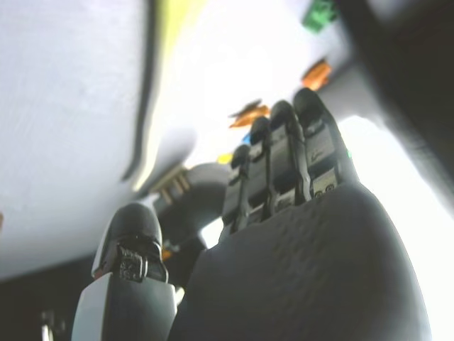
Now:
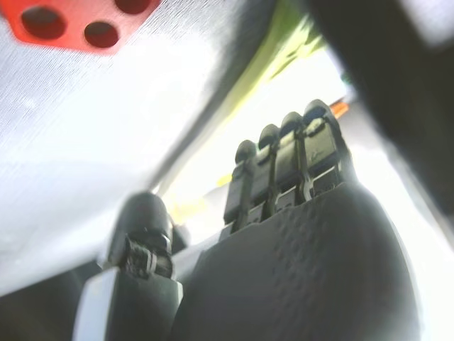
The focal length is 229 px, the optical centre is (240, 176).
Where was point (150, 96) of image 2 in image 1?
[78, 25]
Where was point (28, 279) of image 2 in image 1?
[49, 258]
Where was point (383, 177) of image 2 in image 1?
[386, 145]
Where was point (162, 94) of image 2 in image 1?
[91, 23]
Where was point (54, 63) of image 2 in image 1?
out of view
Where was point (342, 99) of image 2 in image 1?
[324, 59]
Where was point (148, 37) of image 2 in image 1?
out of view
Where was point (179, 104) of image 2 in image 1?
[116, 39]
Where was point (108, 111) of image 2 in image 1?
[44, 39]
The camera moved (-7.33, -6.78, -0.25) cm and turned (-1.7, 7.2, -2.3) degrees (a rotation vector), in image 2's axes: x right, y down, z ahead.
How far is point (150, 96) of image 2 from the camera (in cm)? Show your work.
Same point in image 1: (78, 25)
Lens distortion: small
Without the rotation = (78, 25) rotated by (1.7, -7.2, 2.3) degrees = (33, -10)
Shift in x = 33 - 150 = -117 px
Pixels from centre = 33 - 240 = -207 px
Depth = (focal length * move right - pixels from centre * move ahead) / shift = (229 * (-7.33) - (-207) * (-0.25)) / (-117) = (-1678.57 - 51.75) / (-117) = -1730.32 / (-117) = 14.8 cm
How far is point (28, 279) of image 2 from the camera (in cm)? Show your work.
Same point in image 1: (49, 258)
Lens distortion: too large to triangulate
Estimated depth: about 52.3 cm
